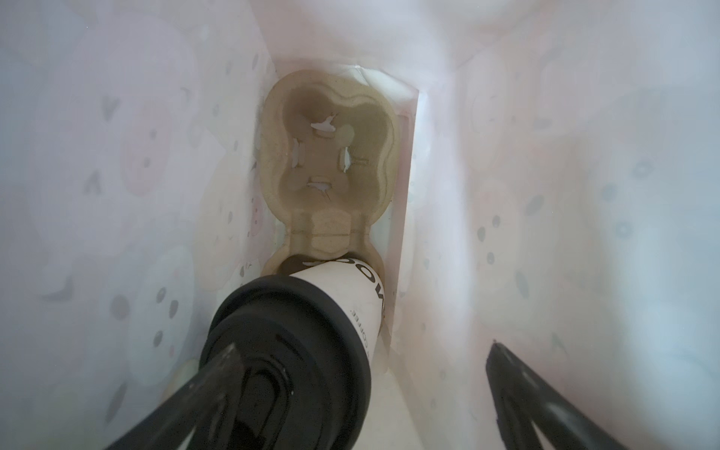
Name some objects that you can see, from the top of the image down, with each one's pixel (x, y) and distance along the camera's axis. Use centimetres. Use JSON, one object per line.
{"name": "brown cardboard cup holder", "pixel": [330, 147], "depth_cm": 21.5}
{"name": "white paper coffee cup", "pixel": [358, 290], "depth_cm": 15.5}

